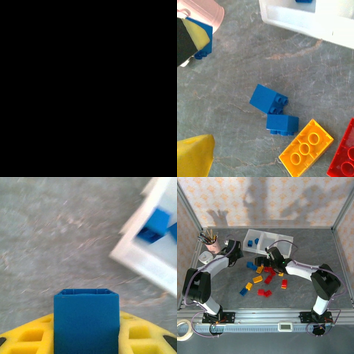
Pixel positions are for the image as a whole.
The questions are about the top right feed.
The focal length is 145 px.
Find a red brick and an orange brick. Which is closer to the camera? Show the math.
Red brick: pixel (353, 148), depth ≈ 14.1 cm
Orange brick: pixel (305, 148), depth ≈ 16.8 cm
Compare the depths: 14.1 < 16.8
Closer: red brick
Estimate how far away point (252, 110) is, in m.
0.245
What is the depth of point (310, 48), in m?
0.221
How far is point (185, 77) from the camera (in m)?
0.395
